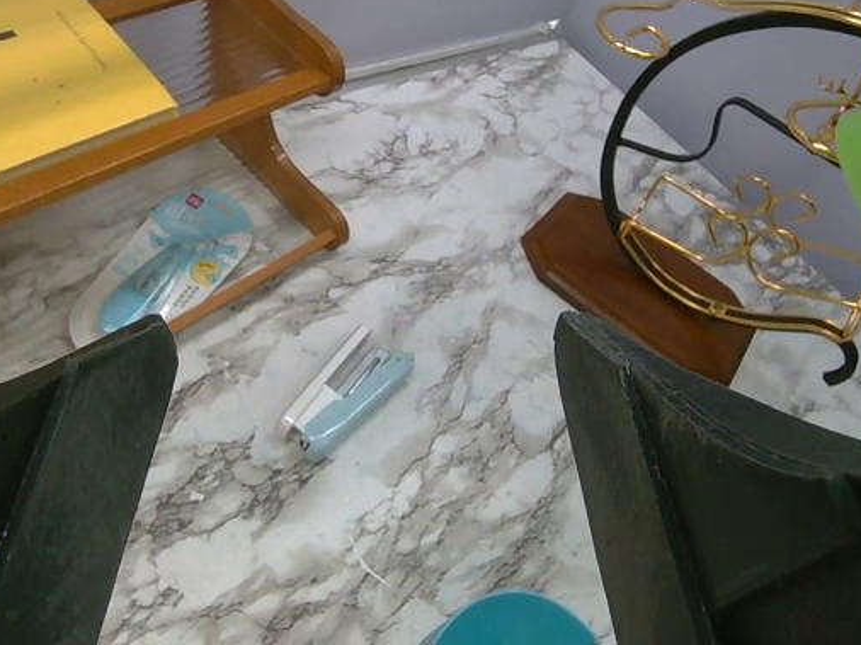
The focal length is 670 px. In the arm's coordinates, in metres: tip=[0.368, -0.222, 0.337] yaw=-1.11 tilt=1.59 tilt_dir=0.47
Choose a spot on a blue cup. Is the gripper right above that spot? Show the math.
Blue cup: pixel (504, 618)
Spot straight below the gripper: (255, 630)
Offset right in the image: about 0.095 m
Offset up in the image: about -0.020 m
Image right, in the arm's axes = (cos(yaw), sin(yaw)) = (cos(-1.11), sin(-1.11)) = (0.445, -0.896)
Image up, in the arm's axes = (-sin(yaw), cos(yaw)) = (0.896, 0.445)
Move = offset right * image right + offset up * image up = 0.095 * (0.445, -0.896) + (-0.020) * (0.896, 0.445) = (0.024, -0.094) m
Goal = tip + move = (0.368, -0.222) + (0.024, -0.094) = (0.392, -0.316) m
Distance to move = sqrt(0.024^2 + (-0.094)^2) = 0.097 m
Lined up (within 0.02 m)? 0.097 >= 0.02, so no
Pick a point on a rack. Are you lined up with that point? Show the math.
Rack: pixel (262, 62)
Spot straight below the gripper: (255, 630)
Offset right in the image: about -0.048 m
Offset up in the image: about 0.321 m
Image right, in the arm's axes = (cos(yaw), sin(yaw)) = (cos(-1.11), sin(-1.11)) = (0.445, -0.896)
Image up, in the arm's axes = (-sin(yaw), cos(yaw)) = (0.896, 0.445)
Move = offset right * image right + offset up * image up = -0.048 * (0.445, -0.896) + 0.321 * (0.896, 0.445) = (0.266, 0.186) m
Goal = tip + move = (0.368, -0.222) + (0.266, 0.186) = (0.634, -0.036) m
Distance to move = sqrt(0.266^2 + 0.186^2) = 0.325 m
Lined up (within 0.02 m)? 0.325 >= 0.02, so no
